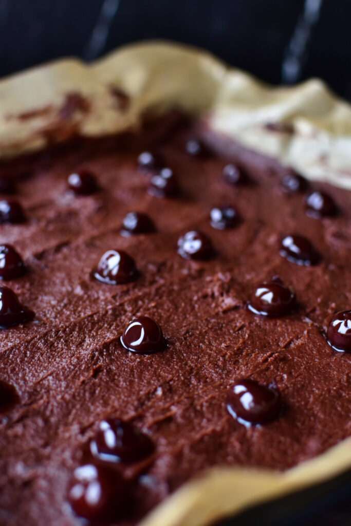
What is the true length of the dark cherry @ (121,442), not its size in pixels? 2.0 centimeters
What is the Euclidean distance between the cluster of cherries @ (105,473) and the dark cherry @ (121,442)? 1.5 centimeters
